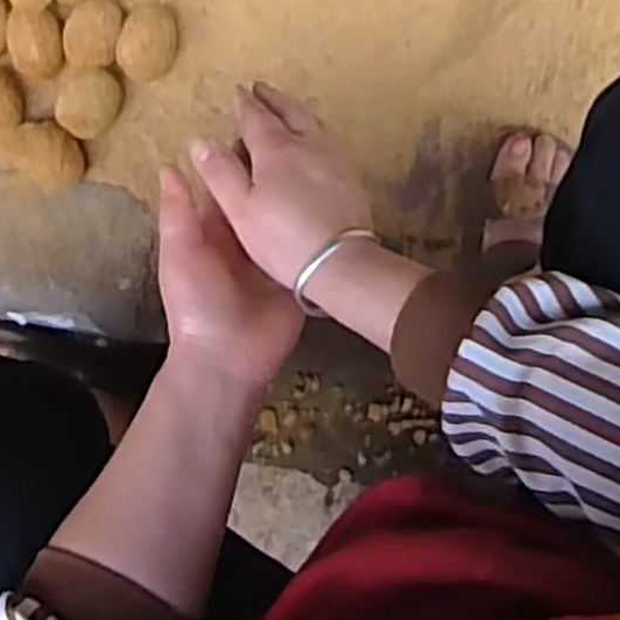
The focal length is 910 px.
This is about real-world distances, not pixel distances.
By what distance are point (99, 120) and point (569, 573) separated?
0.56m

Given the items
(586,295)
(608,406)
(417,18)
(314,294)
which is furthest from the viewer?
(417,18)

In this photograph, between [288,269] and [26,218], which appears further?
[26,218]

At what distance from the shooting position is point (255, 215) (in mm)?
477

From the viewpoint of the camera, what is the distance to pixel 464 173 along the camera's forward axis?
796 millimetres

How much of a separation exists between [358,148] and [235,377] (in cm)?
37.7

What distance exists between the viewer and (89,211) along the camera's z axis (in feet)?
2.65

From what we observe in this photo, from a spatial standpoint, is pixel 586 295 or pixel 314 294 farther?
pixel 314 294

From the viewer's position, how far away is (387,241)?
794mm

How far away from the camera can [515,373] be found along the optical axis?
0.40 m

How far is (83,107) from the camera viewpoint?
772 millimetres

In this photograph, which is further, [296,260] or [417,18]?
[417,18]

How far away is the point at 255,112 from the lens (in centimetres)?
51.7

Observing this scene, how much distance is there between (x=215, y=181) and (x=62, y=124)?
0.34 m

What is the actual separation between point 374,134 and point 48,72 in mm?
287

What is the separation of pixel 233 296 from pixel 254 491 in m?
0.46

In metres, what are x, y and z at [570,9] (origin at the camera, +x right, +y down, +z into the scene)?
(0.211, -0.243, 0.747)

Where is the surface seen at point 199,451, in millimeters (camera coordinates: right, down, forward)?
(-56, 72, 459)

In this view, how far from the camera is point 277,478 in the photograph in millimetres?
911

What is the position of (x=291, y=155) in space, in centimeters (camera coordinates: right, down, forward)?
(-1.0, -8.2, 48.8)

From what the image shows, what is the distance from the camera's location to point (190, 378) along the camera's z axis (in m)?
0.47

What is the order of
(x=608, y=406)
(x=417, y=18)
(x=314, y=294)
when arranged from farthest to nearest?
(x=417, y=18) > (x=314, y=294) > (x=608, y=406)

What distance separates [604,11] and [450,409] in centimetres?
47.2
